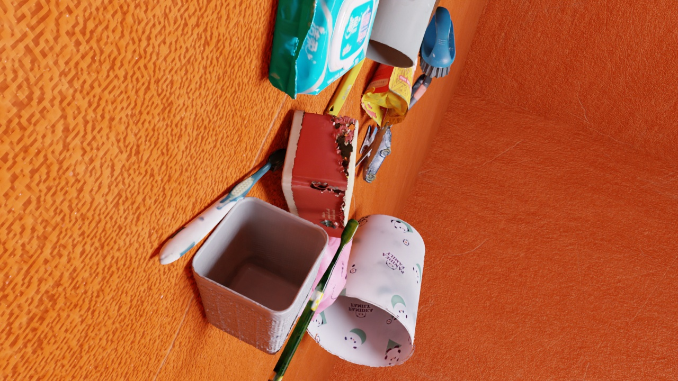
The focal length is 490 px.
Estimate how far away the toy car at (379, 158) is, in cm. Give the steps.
Edge pixels: (389, 127), (366, 181)
Real span across the line of sight ≈ 11.4 cm
Span in the image = √((389 - 366)² + (181 - 127)²) = 59 px
Distance = focal length × real span / span in the image = 490 × 11.4 / 59 = 94.7 cm
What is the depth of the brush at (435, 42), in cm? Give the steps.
Edge pixels: (438, 6), (438, 77)
Real span across the line of sight ≈ 11.5 cm
Span in the image = 77 - 6 = 71 px
Distance = focal length × real span / span in the image = 490 × 11.5 / 71 = 79.4 cm
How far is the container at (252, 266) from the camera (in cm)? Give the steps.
Edge pixels: (286, 211), (224, 330)
Real span across the line of sight ≈ 12.3 cm
Span in the image = √((286 - 224)² + (330 - 211)²) = 134 px
Distance = focal length × real span / span in the image = 490 × 12.3 / 134 = 45.0 cm
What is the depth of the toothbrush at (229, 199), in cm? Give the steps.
Edge pixels: (159, 261), (284, 157)
Real span across the line of sight ≈ 13.6 cm
Span in the image = √((284 - 159)² + (261 - 157)²) = 163 px
Distance = focal length × real span / span in the image = 490 × 13.6 / 163 = 40.9 cm
